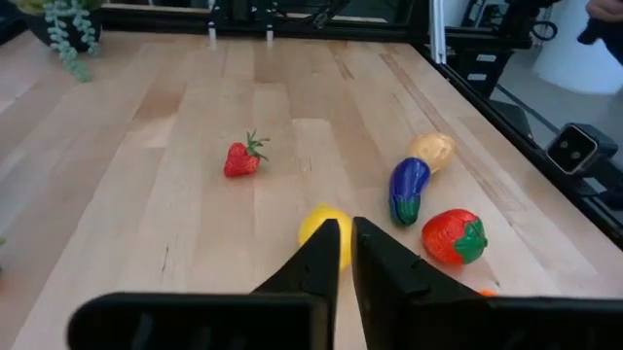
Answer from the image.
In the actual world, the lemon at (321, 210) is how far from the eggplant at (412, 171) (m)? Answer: ~0.104 metres.
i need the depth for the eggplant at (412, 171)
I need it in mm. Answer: ~290 millimetres.
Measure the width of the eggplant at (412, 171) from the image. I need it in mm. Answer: ~27 millimetres.
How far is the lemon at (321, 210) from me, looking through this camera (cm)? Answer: ~23.8 centimetres.
